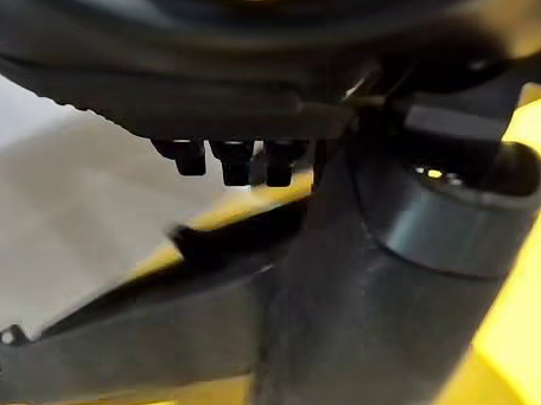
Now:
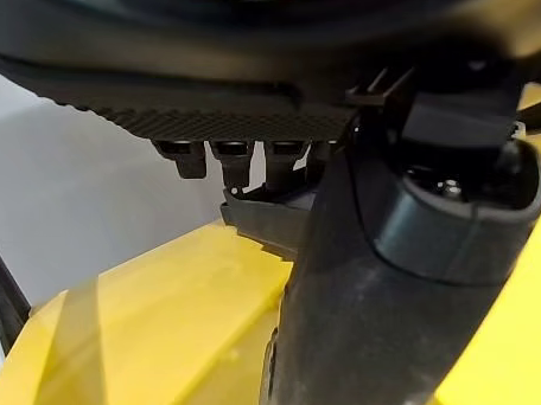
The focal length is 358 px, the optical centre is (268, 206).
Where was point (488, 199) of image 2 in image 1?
on the gripper
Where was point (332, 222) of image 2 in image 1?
on the gripper
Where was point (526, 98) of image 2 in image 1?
on the gripper
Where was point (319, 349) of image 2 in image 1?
on the gripper
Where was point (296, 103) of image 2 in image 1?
on the gripper
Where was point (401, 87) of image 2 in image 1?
on the gripper
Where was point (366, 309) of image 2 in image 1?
on the gripper
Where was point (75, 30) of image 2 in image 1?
on the gripper
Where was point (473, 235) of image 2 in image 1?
on the gripper
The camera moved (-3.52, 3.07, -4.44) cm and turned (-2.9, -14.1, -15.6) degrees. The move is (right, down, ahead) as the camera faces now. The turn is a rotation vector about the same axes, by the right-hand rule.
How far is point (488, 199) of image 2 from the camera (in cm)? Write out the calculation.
Same point in image 1: it moves with the camera, so can't triangulate
Depth ≈ 5.5 cm
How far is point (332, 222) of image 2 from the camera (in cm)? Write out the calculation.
Same point in image 1: it moves with the camera, so can't triangulate
Depth ≈ 6.6 cm
